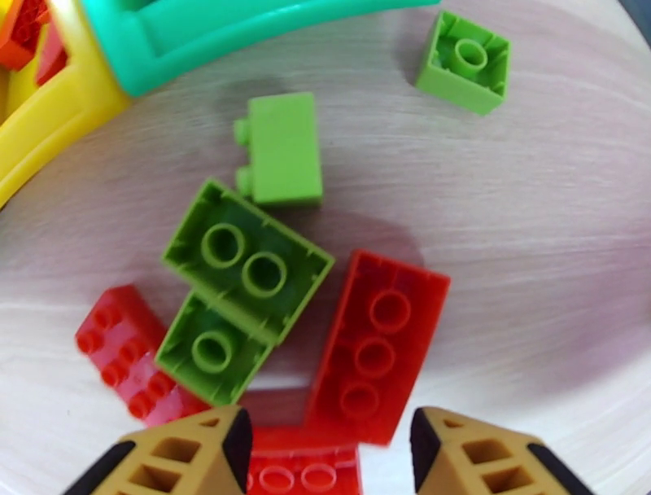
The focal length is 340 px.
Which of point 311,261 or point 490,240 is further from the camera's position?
point 490,240

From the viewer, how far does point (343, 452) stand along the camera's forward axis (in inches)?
4.17

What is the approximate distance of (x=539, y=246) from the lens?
0.127 metres

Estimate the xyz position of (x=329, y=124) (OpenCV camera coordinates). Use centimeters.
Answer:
(0.0, -4.9, 12.3)

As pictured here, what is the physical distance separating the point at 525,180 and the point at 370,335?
0.093 m

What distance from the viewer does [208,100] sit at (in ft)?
0.398

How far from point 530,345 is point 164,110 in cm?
18.8

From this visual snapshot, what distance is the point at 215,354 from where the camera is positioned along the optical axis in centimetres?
10.8

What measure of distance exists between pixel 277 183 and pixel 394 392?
0.249 ft

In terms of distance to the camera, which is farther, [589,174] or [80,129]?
[589,174]

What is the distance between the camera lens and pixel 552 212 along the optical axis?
0.414ft

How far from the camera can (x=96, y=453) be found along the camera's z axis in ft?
0.413

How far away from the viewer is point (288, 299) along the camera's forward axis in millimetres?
106

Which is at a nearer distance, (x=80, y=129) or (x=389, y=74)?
(x=80, y=129)

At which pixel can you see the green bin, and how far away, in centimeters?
[203, 32], 8.4 centimeters

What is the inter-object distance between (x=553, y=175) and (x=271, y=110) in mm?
123

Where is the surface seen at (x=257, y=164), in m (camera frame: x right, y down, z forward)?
(-0.020, -0.025, 0.092)

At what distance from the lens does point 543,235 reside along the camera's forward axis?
0.126 m

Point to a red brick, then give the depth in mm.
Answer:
[303,476], 105 mm
